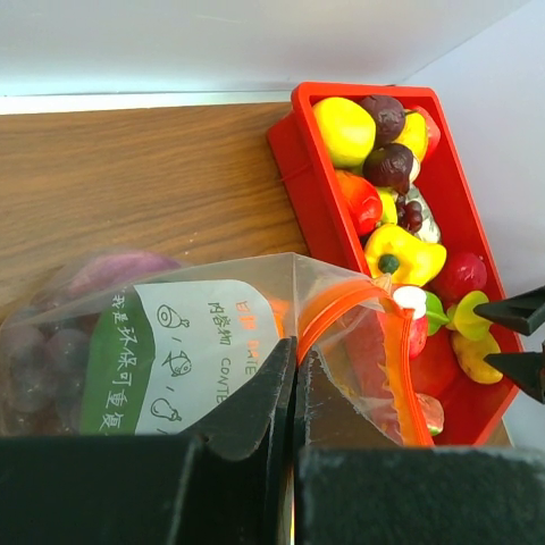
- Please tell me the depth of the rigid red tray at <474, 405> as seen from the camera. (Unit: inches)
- 22.7 inches.
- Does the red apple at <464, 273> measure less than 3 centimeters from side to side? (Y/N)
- N
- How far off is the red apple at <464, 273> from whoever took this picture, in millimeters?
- About 594 millimeters.
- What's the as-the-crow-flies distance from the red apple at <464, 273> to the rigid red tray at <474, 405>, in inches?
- Around 6.9 inches, point to point.
